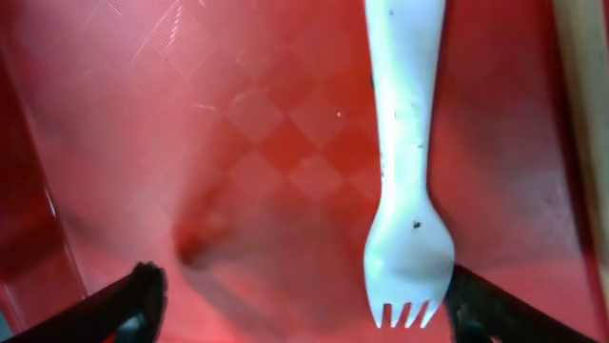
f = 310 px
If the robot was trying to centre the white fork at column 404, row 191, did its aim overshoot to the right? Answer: No.
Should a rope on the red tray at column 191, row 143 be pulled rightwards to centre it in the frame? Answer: Yes.
